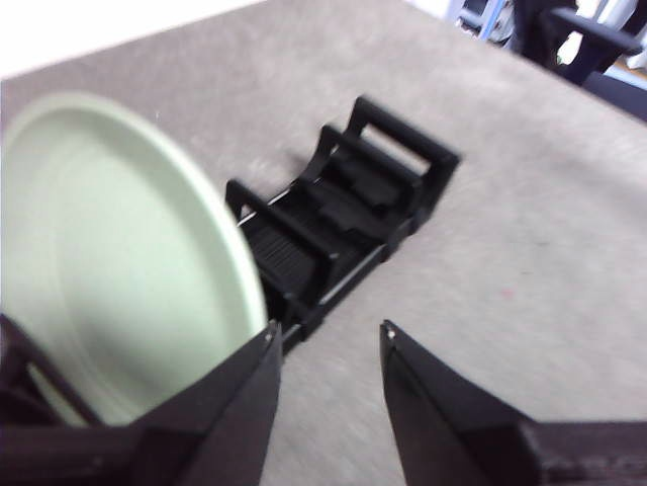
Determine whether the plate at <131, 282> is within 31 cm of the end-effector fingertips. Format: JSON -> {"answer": true}
